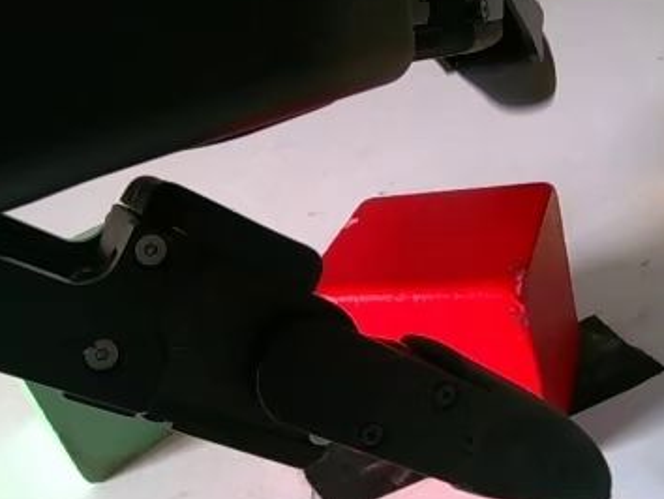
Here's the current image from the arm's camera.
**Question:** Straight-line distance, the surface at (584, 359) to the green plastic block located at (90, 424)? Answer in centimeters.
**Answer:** Approximately 11.8 cm.

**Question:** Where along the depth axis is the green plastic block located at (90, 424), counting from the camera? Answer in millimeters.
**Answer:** The green plastic block located at (90, 424) sits about 180 mm away.

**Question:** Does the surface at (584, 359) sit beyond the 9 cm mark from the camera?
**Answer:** Yes

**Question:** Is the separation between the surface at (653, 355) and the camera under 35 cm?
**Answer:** Yes

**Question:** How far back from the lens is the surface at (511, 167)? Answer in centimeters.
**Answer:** It's roughly 25.3 cm from the lens.

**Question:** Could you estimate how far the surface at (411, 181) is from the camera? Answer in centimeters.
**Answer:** Estimated at 26.6 cm.

